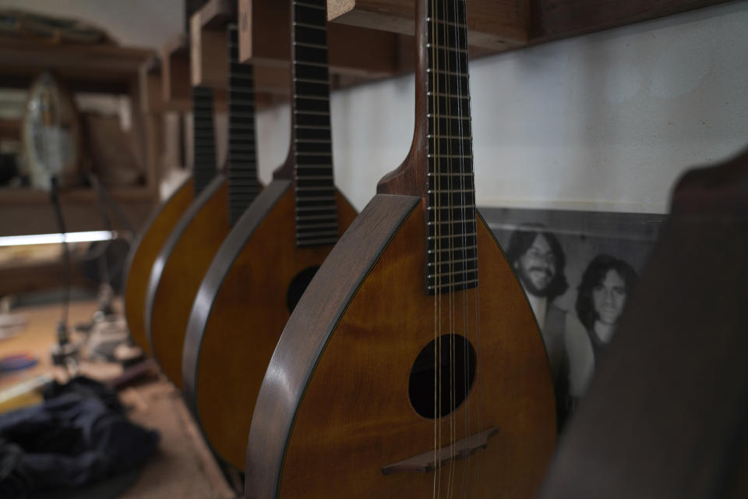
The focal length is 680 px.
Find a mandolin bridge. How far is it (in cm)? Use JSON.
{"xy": [442, 454], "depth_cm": 67.7}
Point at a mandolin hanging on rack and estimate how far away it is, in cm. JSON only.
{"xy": [202, 217], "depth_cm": 106.6}
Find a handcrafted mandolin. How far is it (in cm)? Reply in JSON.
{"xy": [268, 259], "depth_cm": 86.2}
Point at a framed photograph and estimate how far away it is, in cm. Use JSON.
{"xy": [575, 280], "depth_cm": 78.8}
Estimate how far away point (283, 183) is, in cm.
86.9
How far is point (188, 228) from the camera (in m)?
1.059
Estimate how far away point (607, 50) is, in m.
0.752
